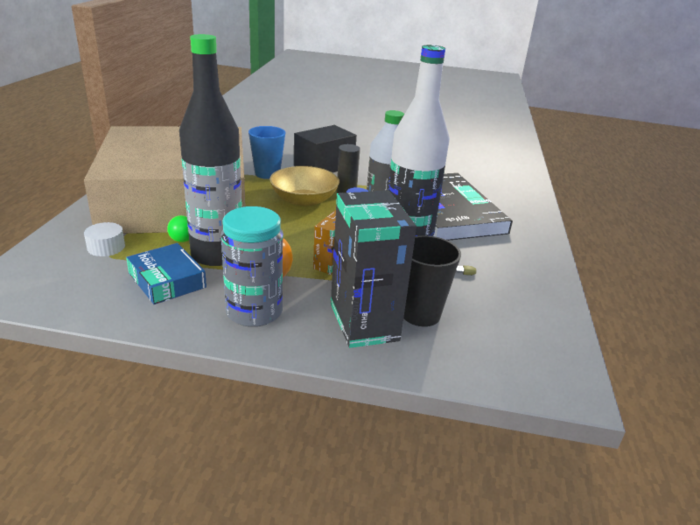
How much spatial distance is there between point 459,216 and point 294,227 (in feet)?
0.887

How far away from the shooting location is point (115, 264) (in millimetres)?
804

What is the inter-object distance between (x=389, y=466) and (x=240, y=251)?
84.8 cm

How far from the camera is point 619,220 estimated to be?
8.180 feet

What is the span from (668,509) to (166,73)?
7.886 feet

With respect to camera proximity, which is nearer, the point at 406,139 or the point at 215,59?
the point at 215,59

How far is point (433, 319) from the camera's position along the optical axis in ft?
2.382

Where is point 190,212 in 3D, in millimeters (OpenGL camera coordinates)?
(-217, 68, -784)

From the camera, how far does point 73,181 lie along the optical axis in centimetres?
246.6

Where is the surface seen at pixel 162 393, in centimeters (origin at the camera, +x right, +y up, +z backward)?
(-47.5, -33.1, -145.9)

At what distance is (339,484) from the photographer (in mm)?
1264

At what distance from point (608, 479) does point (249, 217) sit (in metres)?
1.112

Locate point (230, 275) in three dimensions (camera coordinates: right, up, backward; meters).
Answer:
(-0.138, -0.015, -0.669)

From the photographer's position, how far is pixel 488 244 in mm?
923

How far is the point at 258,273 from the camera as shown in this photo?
66.1cm

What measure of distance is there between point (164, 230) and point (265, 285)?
29.2cm

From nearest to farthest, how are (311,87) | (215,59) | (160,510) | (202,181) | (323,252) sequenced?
(215,59) < (202,181) < (323,252) < (160,510) < (311,87)

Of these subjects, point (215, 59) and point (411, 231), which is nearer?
point (411, 231)

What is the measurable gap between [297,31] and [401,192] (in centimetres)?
142.8

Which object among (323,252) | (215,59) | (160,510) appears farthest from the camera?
(160,510)

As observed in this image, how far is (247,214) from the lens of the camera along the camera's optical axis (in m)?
0.668

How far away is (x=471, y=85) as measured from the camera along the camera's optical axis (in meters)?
1.779
